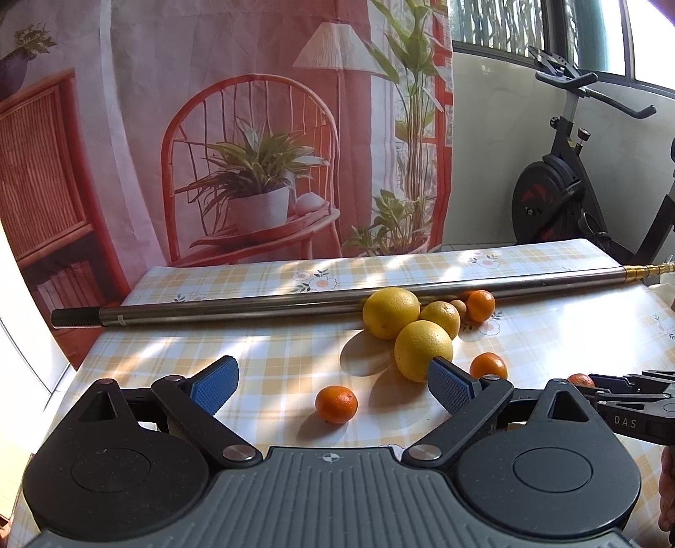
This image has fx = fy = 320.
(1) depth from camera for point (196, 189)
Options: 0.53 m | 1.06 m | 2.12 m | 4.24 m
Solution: 0.53 m
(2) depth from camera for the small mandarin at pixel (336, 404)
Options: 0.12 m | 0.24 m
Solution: 0.24 m
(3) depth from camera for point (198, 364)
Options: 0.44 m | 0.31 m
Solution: 0.31 m
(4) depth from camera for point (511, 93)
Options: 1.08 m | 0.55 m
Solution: 1.08 m
